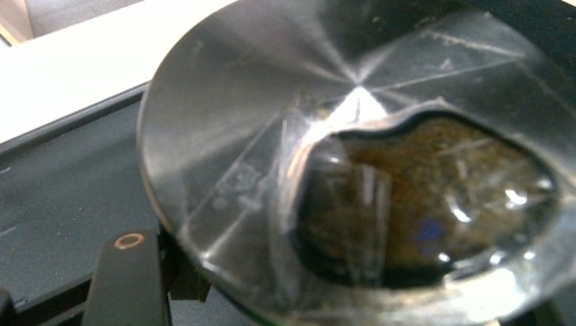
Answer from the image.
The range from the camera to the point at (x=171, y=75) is 12.7 centimetres.
